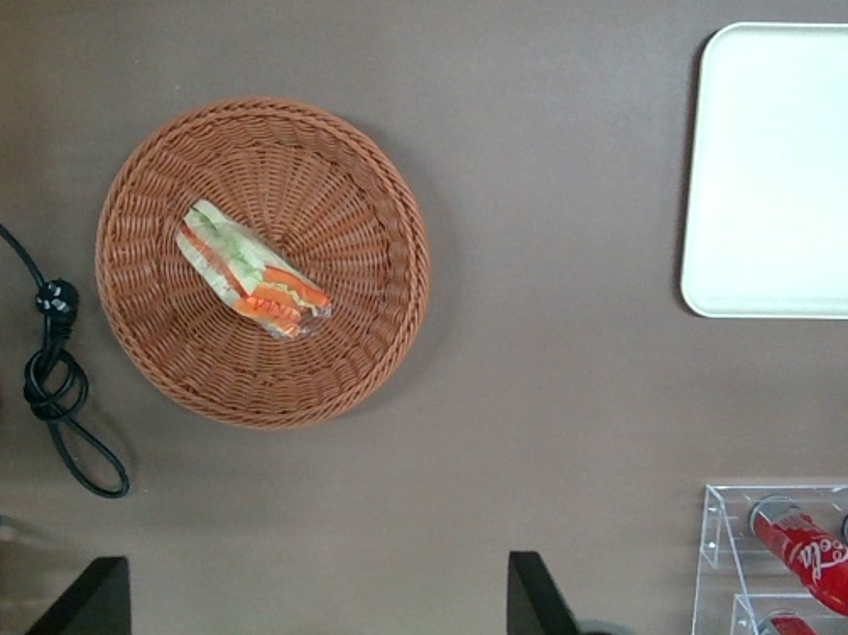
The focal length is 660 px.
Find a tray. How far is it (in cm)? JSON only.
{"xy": [823, 168], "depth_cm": 60.1}
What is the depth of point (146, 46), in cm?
58.9
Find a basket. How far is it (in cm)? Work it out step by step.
Location: (360, 193)
Opposite edges: (95, 263), (429, 263)
Apparent span = 429 - 95 = 334 px
Actual span: about 29.5 cm
Depth = focal length * actual span / apparent span = 660 * 29.5 / 334 = 58.3 cm
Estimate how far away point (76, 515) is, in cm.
67.9
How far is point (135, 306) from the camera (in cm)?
59.9
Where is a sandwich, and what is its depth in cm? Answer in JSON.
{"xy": [252, 269], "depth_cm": 50.4}
